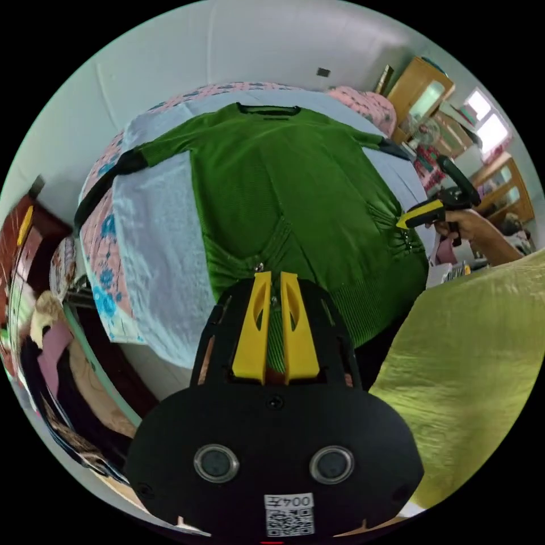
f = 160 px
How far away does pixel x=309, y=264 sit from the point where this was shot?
23.9 cm.

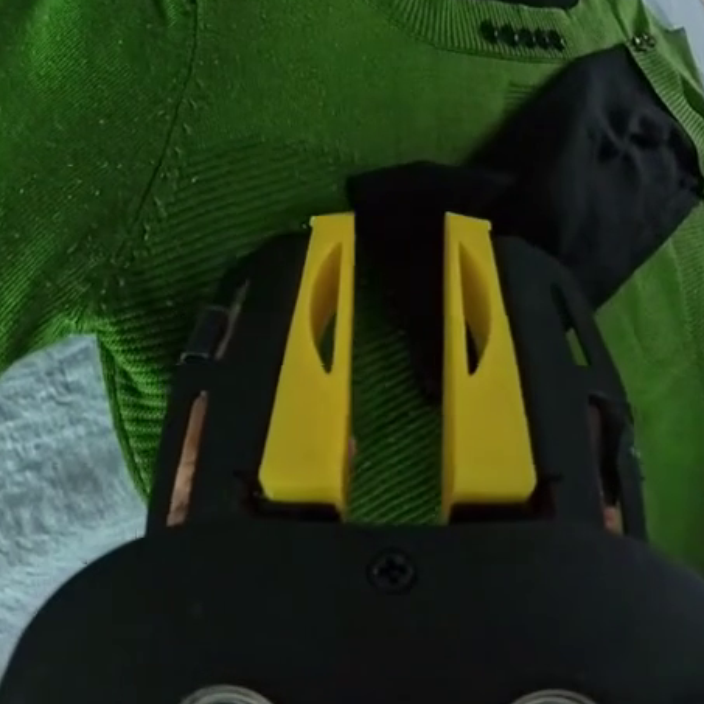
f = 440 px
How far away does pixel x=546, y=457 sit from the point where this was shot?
6.9 cm.

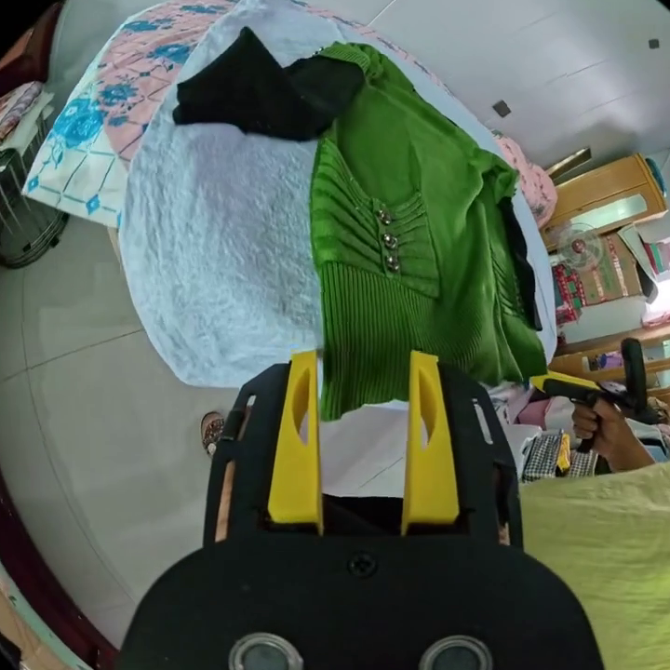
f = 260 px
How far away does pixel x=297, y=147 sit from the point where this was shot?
20.4 cm.

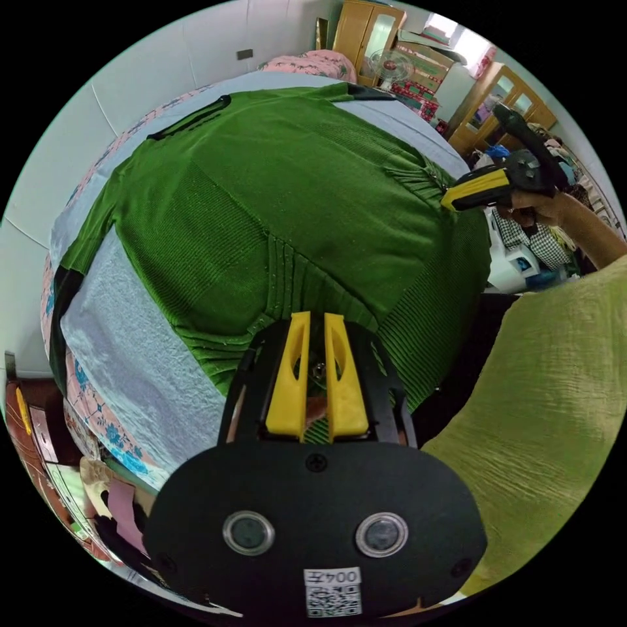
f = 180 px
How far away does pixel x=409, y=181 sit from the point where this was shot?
20.4 cm.

